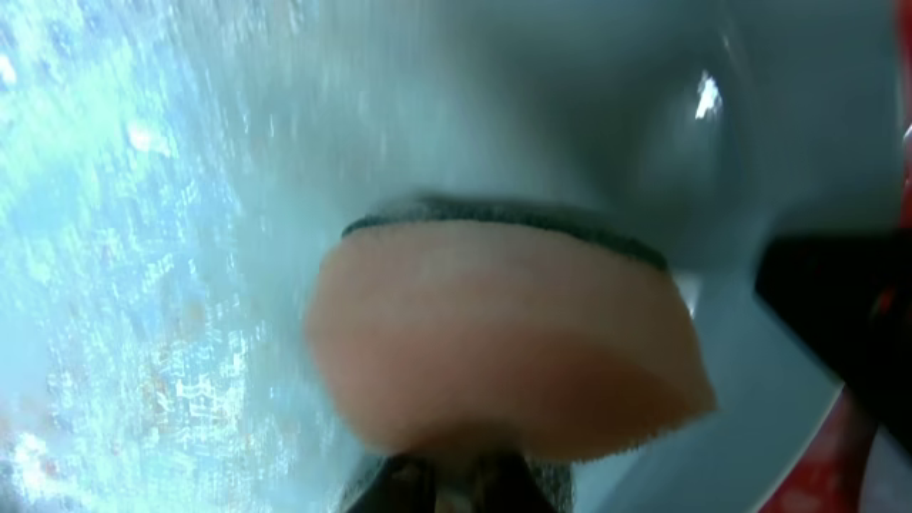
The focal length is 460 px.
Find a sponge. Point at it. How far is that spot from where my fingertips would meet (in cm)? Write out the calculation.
Where the fingertips would meet: pixel (452, 420), depth ≈ 9.5 cm
Sponge: pixel (502, 337), depth ≈ 8.3 cm
Forward = object depth − fingertip depth = 8.3 − 9.5 = -1.2 cm
Right of the fingertips ≈ 0.9 cm
Down from the fingertips ≈ -1.9 cm
Total distance = √(forward² + right² + down²) = √((-1.2)² + 0.9² + (-1.9)²) = 2.4 cm
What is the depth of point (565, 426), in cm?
8.7
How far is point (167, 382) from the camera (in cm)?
8.5
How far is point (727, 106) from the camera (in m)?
0.09
